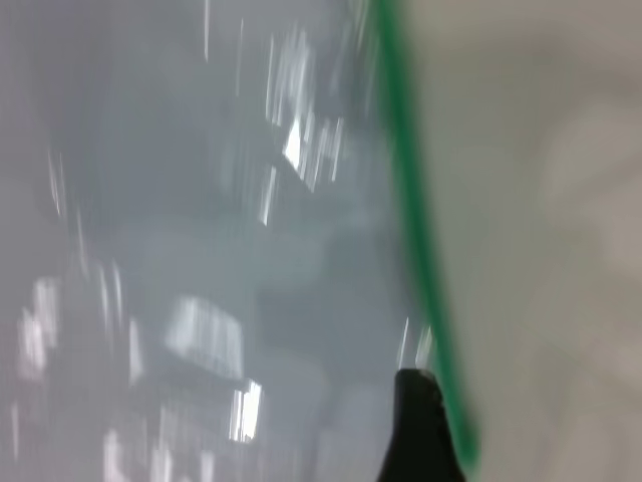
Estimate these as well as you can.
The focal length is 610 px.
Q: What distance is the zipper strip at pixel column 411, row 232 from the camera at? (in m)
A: 0.225 m
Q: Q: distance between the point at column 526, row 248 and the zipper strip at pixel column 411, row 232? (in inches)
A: 1.7 in
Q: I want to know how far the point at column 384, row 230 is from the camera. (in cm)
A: 22.4 cm
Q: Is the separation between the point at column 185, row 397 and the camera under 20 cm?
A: no
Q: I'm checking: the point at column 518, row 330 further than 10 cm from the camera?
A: yes
